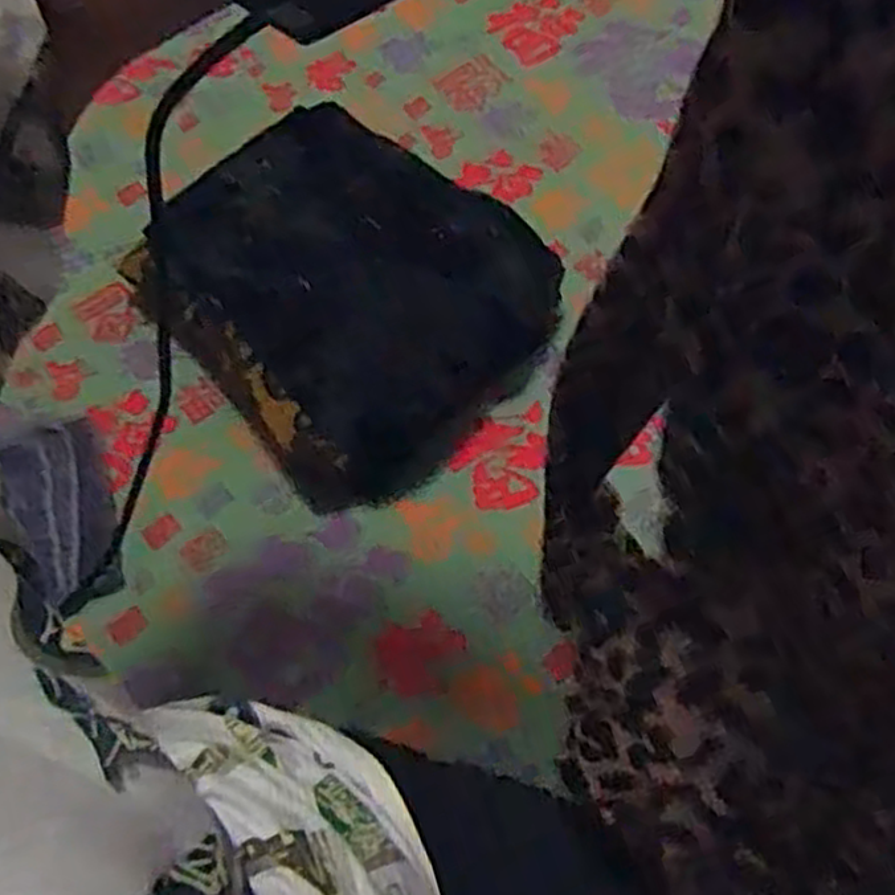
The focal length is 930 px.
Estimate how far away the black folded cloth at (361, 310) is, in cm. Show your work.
Edges: (210, 167), (445, 463)
Actual size ≈ 31.7 cm
Size in the image = √((445 - 210)² + (463 - 167)²) = 378 px
Depth = focal length × actual size / size in the image = 930 × 31.7 / 378 = 78.0 cm
